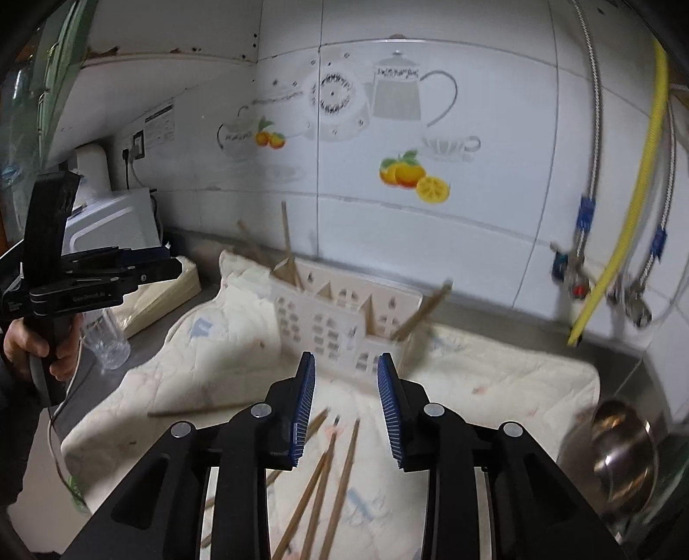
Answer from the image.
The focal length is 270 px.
- Give me the range from the camera to pixel (161, 154).
- The range from the camera to pixel (161, 154) is 52.4 centimeters.
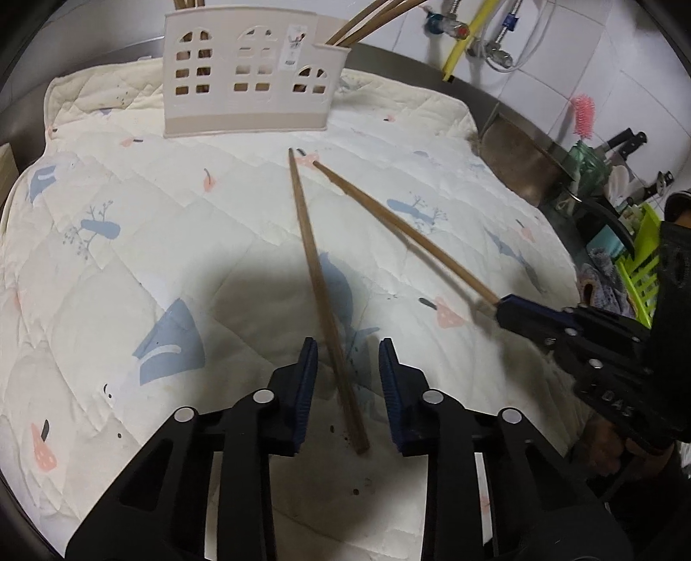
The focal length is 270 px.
- Give me the range from the camera to pixel (471, 86).
- The range from the camera to pixel (471, 86) is 39.3 centimeters.
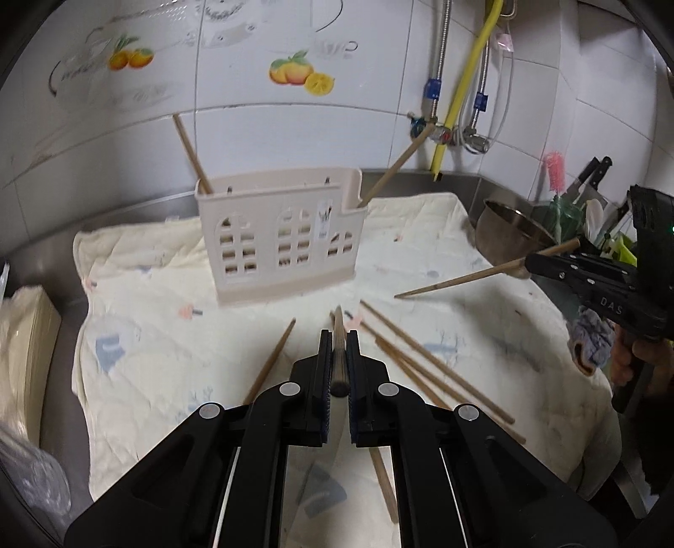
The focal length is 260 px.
- Give me the range from the camera to pixel (264, 161).
- The range from the camera to pixel (264, 161) is 34.3 centimeters.
